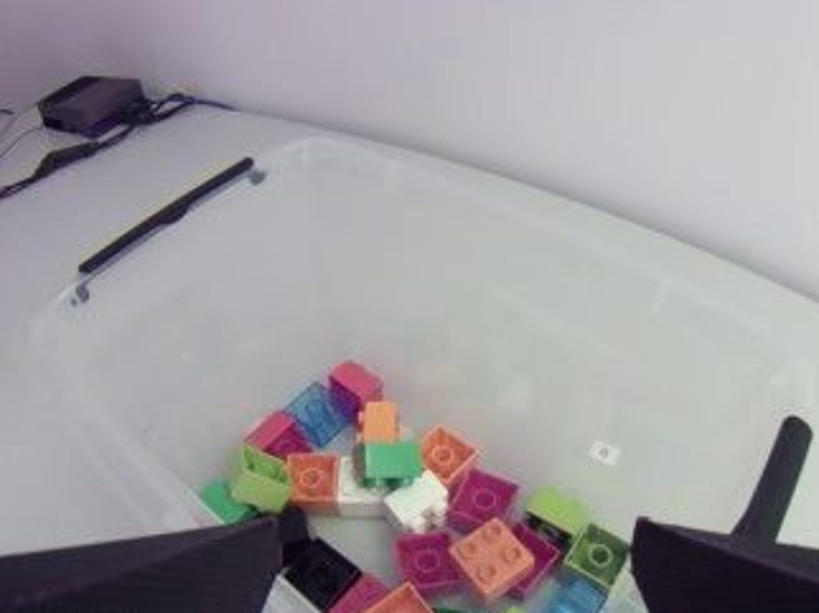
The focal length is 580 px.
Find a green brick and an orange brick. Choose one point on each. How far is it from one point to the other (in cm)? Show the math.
Green brick: pixel (263, 489), depth ≈ 30.4 cm
Orange brick: pixel (494, 558), depth ≈ 28.2 cm
Gap across the image ≈ 13.0 cm
Depth gap = 30.4 - 28.2 = 2.2 cm
Straight-line distance = sqrt(gap across the image^2 + depth gap^2) = sqrt(13.0^2 + 2.2^2) = 13.2 cm
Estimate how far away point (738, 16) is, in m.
0.358
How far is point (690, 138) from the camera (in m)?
0.462
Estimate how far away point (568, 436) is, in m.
0.290
